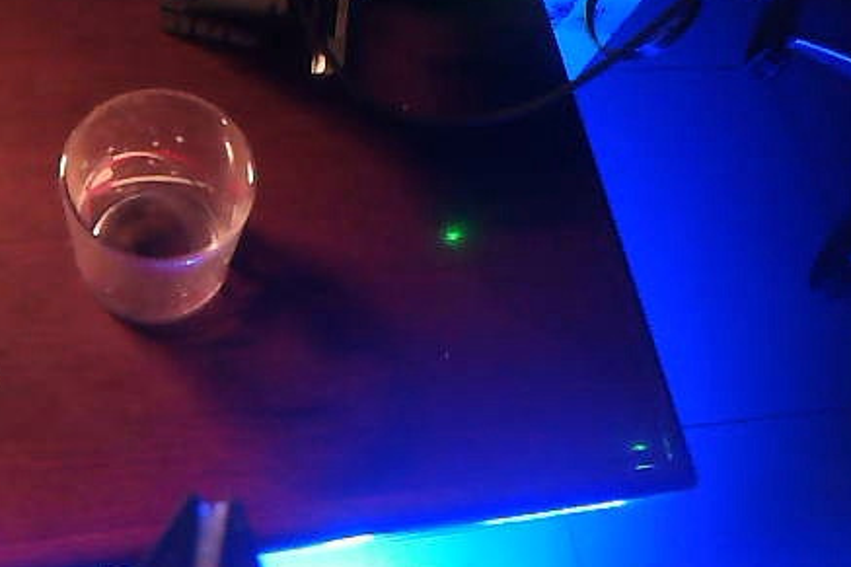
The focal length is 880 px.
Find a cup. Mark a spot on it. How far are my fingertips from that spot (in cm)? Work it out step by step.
Where the fingertips would meet: pixel (210, 514), depth ~ 9.5 cm
Cup: pixel (156, 168), depth ~ 42.9 cm
Ahead = object depth - fingertip depth = 42.9 - 9.5 = 33.4 cm
Right of the fingertips ~ -5.9 cm
Down from the fingertips ~ -3.4 cm
Distance = sqrt(ahead**2 + right**2 + down**2) = sqrt(33.4**2 + (-5.9)**2 + (-3.4)**2) = 34.1 cm
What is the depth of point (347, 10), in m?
0.431
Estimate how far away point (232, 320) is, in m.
0.433
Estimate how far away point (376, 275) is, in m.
0.458
